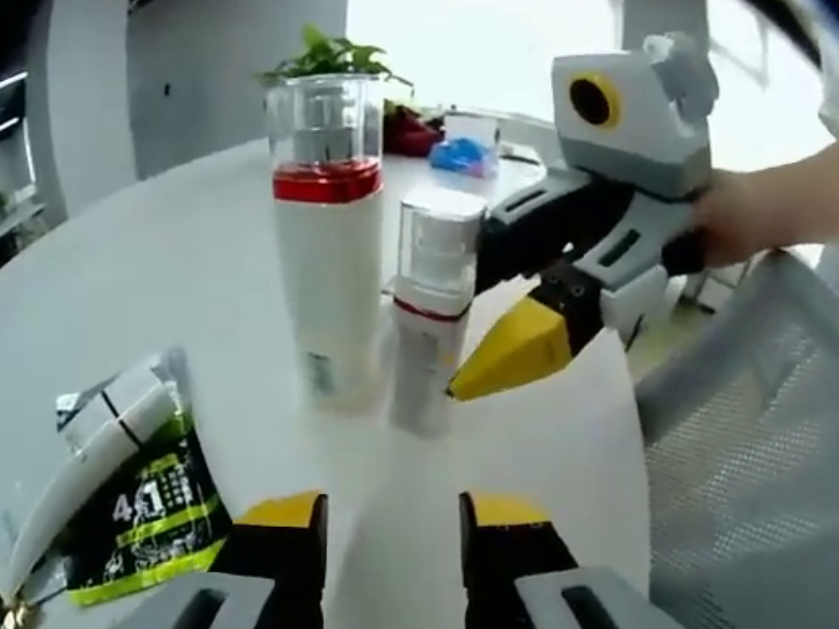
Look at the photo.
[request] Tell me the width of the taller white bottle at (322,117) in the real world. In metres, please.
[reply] 0.042 m
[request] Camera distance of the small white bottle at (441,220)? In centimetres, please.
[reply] 10.6 cm
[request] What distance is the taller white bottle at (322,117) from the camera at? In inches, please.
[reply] 3.9 in
